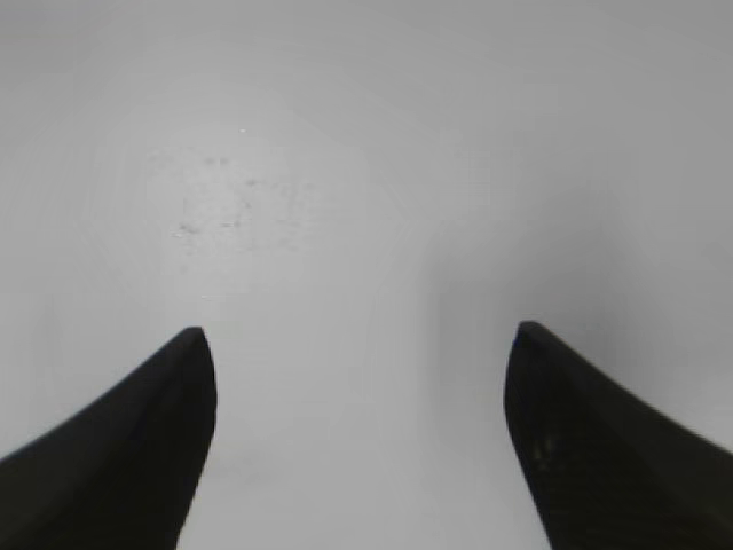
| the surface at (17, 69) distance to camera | 37 cm |
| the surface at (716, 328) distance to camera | 37 cm |
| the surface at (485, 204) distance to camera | 37 cm |
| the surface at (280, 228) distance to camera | 37 cm |
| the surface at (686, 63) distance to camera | 36 cm |
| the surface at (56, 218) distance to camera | 37 cm |
